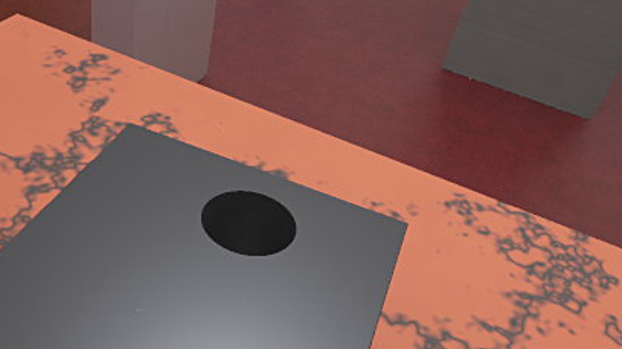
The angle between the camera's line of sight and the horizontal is 36°.
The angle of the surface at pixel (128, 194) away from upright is 90°.
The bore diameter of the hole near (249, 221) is 4.0 centimetres.
